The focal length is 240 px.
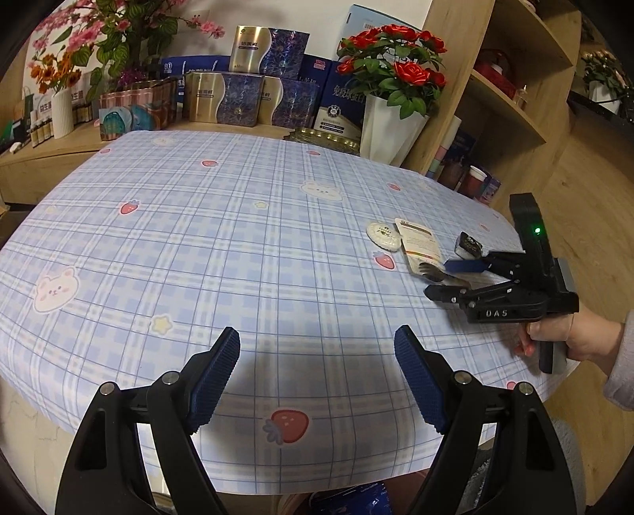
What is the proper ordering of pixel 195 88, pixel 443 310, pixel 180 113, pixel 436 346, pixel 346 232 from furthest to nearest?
1. pixel 180 113
2. pixel 195 88
3. pixel 346 232
4. pixel 443 310
5. pixel 436 346

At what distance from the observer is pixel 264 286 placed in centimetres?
21.0

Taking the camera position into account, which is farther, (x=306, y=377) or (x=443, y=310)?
(x=443, y=310)

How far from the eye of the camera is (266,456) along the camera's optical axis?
11.5cm

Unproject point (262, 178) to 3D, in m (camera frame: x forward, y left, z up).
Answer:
(0.347, 0.080, 0.127)

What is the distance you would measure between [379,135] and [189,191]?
48.0 centimetres

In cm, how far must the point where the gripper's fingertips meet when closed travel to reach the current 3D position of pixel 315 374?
5.8

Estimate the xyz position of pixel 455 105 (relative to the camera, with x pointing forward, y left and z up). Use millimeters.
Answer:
(437, -347, 391)

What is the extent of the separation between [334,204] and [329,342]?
0.213 meters

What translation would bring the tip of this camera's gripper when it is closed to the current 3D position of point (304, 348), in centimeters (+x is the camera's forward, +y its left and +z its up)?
(4.7, 0.8, -3.0)

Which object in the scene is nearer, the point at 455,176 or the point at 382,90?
the point at 382,90

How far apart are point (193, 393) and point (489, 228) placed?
2.173ft

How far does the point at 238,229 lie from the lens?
253 millimetres

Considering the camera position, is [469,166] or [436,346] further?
[469,166]

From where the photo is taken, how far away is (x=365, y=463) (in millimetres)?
127

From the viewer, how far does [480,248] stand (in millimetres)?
362

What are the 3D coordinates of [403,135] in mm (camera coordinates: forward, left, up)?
(529, -222, 323)

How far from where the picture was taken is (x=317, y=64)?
0.572m

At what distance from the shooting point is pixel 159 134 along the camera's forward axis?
0.413 metres

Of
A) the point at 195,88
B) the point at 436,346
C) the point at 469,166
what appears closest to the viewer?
the point at 436,346

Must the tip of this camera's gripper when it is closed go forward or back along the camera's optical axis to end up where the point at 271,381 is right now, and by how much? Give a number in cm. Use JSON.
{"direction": "forward", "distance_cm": 2.2}

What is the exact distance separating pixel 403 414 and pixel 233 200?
29.4cm

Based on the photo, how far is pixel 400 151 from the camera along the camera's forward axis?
57.1 centimetres

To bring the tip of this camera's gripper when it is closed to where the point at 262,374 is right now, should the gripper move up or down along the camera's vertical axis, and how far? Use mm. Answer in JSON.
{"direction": "down", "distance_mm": 43}

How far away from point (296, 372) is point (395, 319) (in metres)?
0.110

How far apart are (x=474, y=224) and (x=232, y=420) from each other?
0.583m

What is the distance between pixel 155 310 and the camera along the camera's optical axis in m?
0.161
